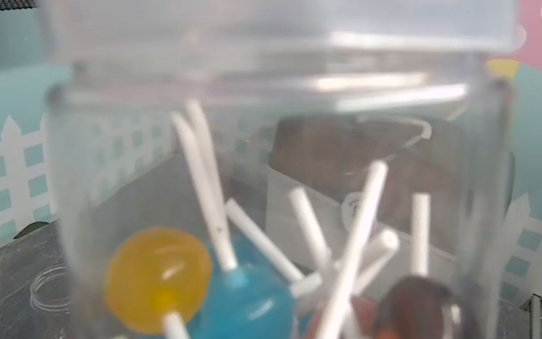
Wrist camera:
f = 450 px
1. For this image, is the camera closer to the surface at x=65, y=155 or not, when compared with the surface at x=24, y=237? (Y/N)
Y.
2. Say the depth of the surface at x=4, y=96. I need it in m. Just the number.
0.642
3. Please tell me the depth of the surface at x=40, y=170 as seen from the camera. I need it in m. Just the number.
0.726
